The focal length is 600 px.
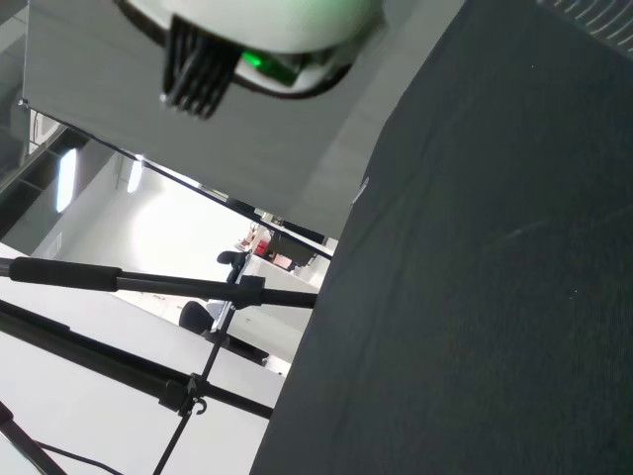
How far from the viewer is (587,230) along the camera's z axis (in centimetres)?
21.5

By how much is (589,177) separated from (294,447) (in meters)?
0.317

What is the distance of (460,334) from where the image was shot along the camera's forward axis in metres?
0.273

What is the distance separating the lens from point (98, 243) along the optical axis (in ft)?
24.231

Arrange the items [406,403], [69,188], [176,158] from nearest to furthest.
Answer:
[406,403] → [176,158] → [69,188]

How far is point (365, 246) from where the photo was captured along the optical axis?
572 millimetres

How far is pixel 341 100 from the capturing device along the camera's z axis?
1.667m

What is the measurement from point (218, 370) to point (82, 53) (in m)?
1.354

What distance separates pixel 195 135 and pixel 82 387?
934 millimetres

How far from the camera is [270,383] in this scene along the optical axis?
265.1cm

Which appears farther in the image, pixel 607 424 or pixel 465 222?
pixel 465 222

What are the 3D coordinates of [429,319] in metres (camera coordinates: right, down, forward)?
(0.058, 0.043, 0.319)

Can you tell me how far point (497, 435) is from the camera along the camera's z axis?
0.674 ft

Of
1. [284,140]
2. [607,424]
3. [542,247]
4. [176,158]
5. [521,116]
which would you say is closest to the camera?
[607,424]

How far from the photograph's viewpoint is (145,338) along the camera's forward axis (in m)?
2.491

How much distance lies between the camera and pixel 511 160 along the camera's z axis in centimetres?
32.0

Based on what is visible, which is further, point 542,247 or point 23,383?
point 23,383

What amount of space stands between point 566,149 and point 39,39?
1.934 meters

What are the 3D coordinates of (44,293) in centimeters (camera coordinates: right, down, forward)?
(-109.5, 21.8, 242.6)

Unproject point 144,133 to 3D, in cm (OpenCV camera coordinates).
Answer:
(-59.3, -36.0, 206.4)

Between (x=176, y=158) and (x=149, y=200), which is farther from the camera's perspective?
(x=149, y=200)

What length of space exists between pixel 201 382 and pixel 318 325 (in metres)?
0.350

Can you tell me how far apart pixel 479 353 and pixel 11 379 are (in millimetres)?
2084
